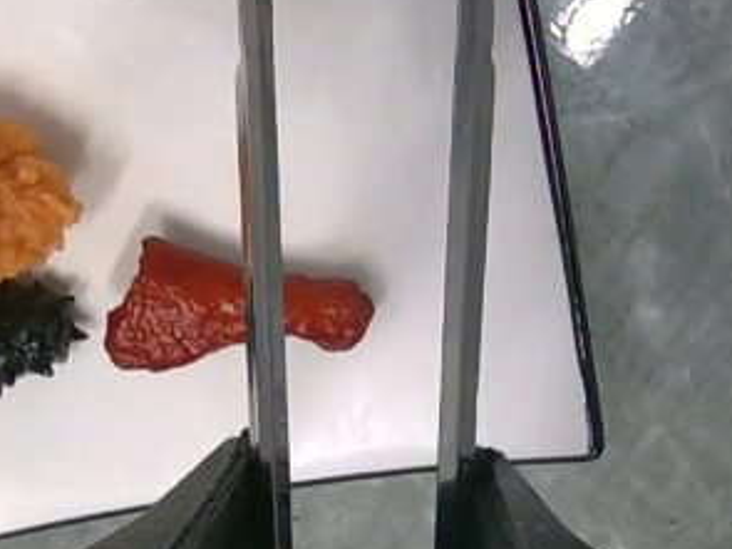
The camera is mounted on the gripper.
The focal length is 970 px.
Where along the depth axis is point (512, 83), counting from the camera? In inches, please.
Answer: 8.2 in, roughly.
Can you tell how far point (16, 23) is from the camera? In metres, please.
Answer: Around 0.216 m.
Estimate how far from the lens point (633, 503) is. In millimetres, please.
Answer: Maybe 285 mm.
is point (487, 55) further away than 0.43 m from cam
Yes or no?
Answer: No
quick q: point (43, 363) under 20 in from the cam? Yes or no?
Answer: Yes
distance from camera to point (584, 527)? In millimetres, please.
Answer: Its depth is about 290 mm.
